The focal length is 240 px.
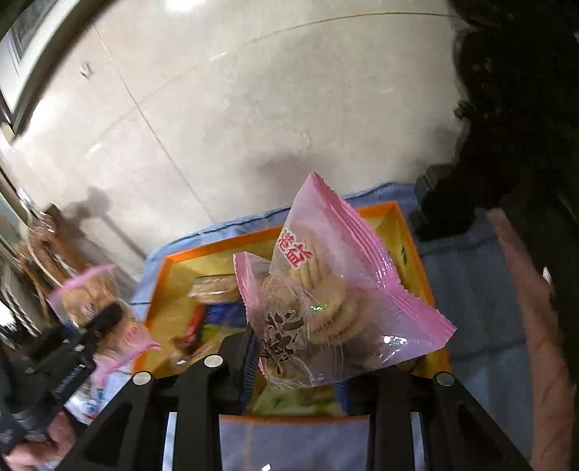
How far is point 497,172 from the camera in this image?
24.0 cm

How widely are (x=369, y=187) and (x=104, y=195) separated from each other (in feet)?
1.96

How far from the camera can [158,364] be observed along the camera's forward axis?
0.26 metres

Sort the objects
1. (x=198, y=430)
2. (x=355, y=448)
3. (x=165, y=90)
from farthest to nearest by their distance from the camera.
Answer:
1. (x=165, y=90)
2. (x=355, y=448)
3. (x=198, y=430)

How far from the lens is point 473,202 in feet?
0.92

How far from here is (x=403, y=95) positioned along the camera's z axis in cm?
29.0

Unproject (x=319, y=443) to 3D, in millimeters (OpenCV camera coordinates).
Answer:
(33, 241, 204)

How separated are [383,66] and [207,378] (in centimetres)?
38.3

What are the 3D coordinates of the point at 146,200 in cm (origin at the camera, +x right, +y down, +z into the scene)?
(-31.7, -8.3, 47.1)

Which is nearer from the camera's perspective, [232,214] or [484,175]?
[484,175]

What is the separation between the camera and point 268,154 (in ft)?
1.28

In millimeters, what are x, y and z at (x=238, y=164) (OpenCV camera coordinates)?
(-89, -124, 406)

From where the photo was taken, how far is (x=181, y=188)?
44.7 centimetres

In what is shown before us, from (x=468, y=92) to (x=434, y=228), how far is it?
0.21 m

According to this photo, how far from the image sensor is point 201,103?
322mm

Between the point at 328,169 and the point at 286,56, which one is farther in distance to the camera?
the point at 328,169

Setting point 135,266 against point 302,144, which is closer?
point 302,144

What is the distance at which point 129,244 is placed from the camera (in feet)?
1.93

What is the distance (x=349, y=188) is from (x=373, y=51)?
0.806ft

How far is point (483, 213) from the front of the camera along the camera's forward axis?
0.32 metres

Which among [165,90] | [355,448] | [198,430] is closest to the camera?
[198,430]

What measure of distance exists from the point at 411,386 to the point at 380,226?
24.0cm

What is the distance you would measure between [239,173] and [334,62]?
0.25m
